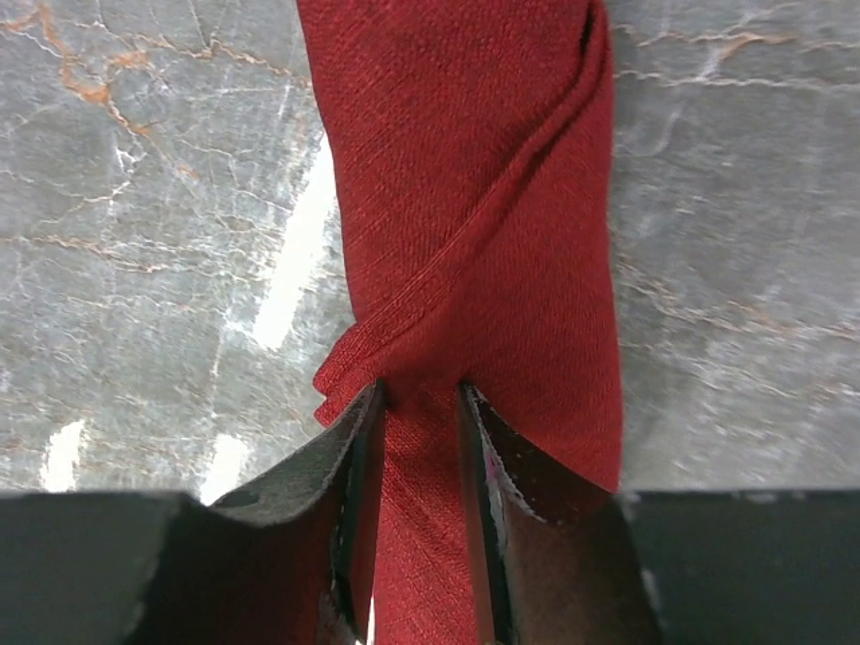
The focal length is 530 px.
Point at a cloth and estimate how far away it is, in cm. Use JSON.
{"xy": [466, 110], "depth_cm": 11.8}
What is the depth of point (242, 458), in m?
0.194
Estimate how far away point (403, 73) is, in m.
0.122
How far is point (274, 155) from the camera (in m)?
0.156
